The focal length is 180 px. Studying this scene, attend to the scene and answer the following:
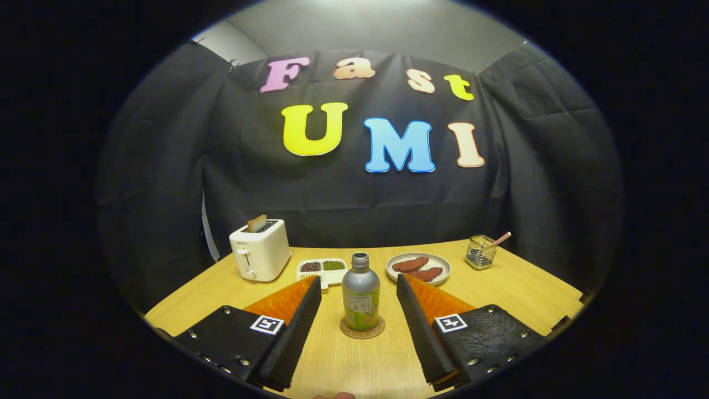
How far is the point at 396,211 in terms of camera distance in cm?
80.6

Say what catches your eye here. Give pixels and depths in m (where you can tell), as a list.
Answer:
- light wooden table (526, 288)
- upright silver metal bottle (360, 296): 0.240 m
- round brown woven coaster (362, 334): 0.268 m

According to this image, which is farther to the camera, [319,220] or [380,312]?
[319,220]

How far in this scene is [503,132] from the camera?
759 mm

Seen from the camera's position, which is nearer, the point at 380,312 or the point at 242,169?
the point at 380,312

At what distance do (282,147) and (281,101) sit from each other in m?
0.302

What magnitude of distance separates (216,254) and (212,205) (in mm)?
318

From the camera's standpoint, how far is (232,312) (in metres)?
0.063

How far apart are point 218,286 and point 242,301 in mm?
128

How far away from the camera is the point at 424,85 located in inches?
30.05

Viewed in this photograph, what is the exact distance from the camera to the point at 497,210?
0.820 metres

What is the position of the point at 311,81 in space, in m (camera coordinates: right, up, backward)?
(-0.256, 0.747, -0.702)

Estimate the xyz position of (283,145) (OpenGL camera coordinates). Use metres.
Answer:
(-0.345, 0.316, -0.723)

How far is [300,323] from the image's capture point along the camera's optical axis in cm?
7.9

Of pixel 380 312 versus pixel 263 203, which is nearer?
pixel 380 312

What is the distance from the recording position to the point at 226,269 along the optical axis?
1.569ft

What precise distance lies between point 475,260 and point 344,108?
2.949ft

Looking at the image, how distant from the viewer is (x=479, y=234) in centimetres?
86.0
